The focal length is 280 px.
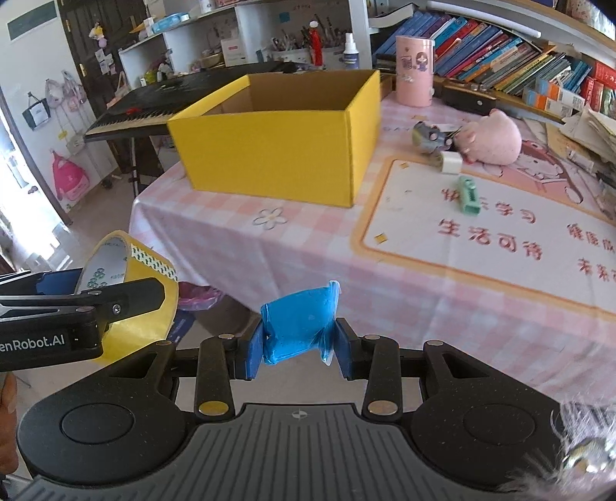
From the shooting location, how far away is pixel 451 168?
343 mm

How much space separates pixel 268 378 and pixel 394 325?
0.717 m

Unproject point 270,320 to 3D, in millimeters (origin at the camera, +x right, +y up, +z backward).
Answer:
(-12, -30, -132)

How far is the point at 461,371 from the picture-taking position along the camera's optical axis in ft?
0.238

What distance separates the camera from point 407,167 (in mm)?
372

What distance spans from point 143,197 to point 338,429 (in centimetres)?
47.5

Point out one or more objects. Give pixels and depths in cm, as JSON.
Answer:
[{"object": "blue packet", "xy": [298, 323], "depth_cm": 13.0}]

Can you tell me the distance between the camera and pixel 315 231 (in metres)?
0.310

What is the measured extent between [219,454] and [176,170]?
0.506 metres

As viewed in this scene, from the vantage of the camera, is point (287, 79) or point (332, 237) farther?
point (287, 79)

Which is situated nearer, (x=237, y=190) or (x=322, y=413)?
(x=322, y=413)

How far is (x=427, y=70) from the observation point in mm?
468

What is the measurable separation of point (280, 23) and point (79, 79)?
6.418ft

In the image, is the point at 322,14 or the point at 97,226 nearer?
the point at 322,14

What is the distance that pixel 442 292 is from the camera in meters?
0.238

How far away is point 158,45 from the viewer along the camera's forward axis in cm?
108.5

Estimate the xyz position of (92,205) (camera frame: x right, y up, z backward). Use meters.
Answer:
(-1.782, 0.442, -2.018)

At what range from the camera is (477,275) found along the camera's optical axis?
240 mm
